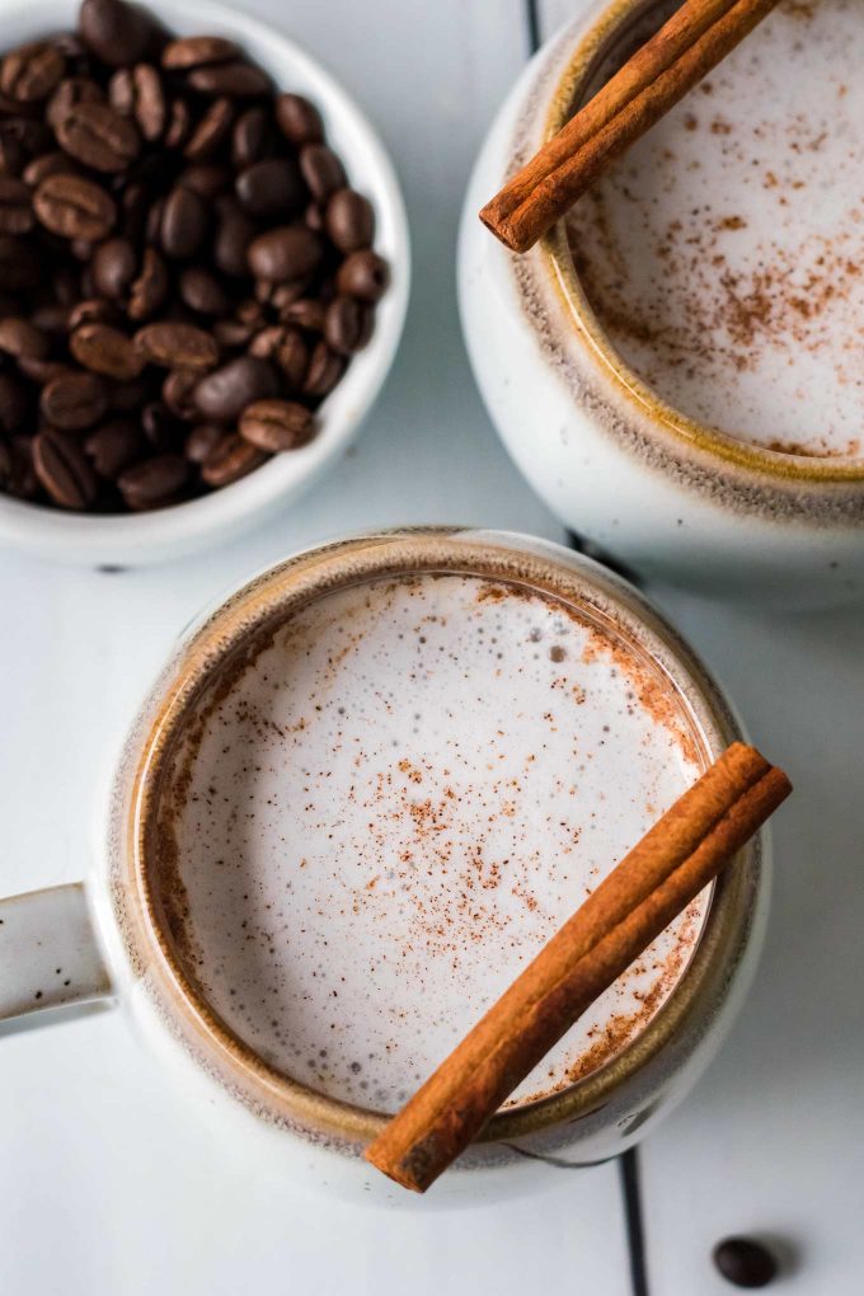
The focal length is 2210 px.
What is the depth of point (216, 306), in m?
0.360
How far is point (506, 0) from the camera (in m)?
0.385
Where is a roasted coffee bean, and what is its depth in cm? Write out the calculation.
Pixel: (235, 388)
Endpoints: (197, 407), (273, 369)
Size in pixels = √((273 − 197)² + (407 − 369)²) = 85 px
Actual size ≈ 1.4 cm
Distance = focal length × actual size / size in pixels = 2210 × 1.4 / 85 = 36.4 cm
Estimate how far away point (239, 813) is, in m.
0.310
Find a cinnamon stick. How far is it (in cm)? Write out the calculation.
Pixel: (580, 965)
Endpoints: (389, 1174), (766, 762)
Size in pixels = √((766 − 389)² + (1174 − 762)²) = 558 px
Actual size ≈ 7.2 cm
Distance = focal length × actual size / size in pixels = 2210 × 7.2 / 558 = 28.5 cm
